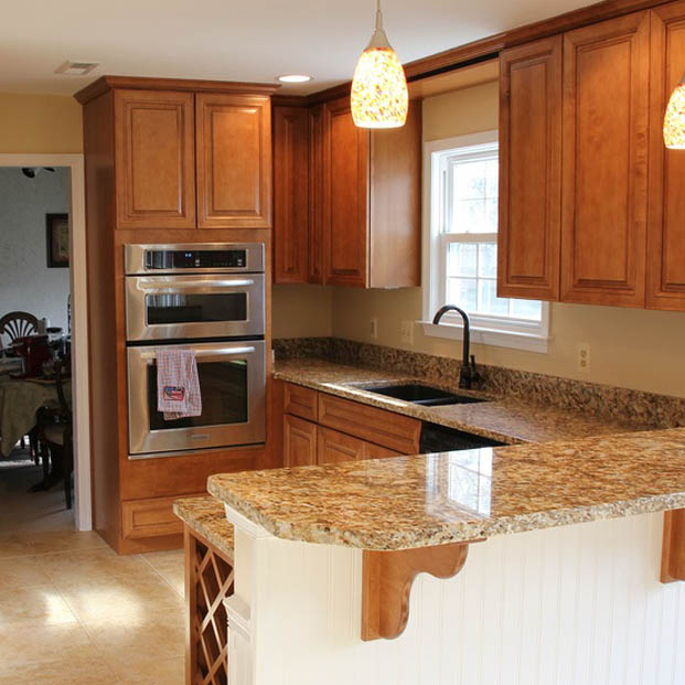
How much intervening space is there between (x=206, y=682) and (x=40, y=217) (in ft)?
24.4

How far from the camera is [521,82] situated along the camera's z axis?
12.2 feet

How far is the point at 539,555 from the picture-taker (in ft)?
6.72

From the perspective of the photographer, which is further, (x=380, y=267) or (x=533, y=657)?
(x=380, y=267)

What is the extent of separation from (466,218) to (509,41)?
1.30m

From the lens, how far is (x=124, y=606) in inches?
176

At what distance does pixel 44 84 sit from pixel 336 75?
149cm

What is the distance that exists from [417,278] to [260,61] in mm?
1396

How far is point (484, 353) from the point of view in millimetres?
4727

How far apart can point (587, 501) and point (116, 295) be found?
143 inches

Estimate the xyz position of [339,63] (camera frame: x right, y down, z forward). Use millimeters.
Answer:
(-14, -1222, 4451)

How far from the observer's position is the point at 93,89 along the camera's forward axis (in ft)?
16.7

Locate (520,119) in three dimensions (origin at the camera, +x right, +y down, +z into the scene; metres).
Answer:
(0.66, -0.82, 3.74)

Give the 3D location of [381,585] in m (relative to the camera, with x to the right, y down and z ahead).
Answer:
(0.07, 0.44, 1.83)

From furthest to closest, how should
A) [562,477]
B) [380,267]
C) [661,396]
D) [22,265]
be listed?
[22,265]
[380,267]
[661,396]
[562,477]

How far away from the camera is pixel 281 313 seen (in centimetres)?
595

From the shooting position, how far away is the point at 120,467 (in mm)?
5104

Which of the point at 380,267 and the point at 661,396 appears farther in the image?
the point at 380,267

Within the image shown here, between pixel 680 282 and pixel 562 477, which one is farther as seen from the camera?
pixel 680 282

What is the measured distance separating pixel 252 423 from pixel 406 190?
144 cm

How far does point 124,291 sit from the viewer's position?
196 inches

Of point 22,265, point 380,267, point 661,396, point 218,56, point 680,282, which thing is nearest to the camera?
point 680,282

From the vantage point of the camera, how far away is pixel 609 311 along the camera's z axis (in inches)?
154
